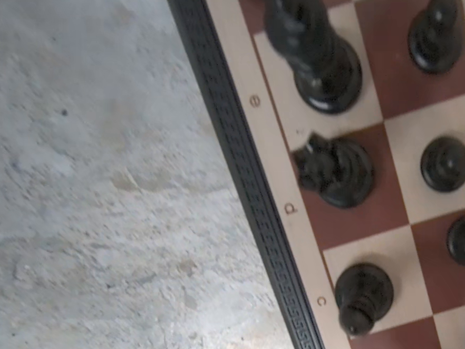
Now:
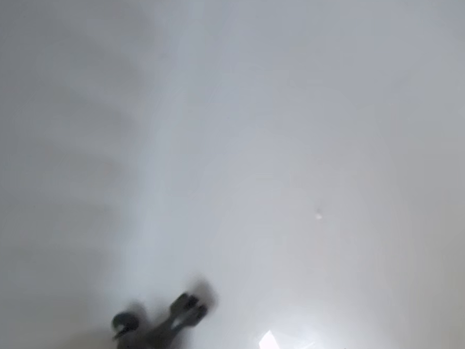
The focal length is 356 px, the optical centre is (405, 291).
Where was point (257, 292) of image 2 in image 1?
out of view
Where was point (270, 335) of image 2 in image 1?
out of view
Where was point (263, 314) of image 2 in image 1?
out of view
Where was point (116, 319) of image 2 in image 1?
out of view
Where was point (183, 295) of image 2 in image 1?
out of view
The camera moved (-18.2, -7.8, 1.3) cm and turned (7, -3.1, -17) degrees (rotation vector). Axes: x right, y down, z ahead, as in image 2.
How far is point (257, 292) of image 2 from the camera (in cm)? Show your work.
Match in image 1: out of view, so can't triangulate
Depth ≈ 12.7 cm
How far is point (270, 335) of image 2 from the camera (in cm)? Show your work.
Match in image 1: out of view, so can't triangulate
Depth ≈ 12.9 cm
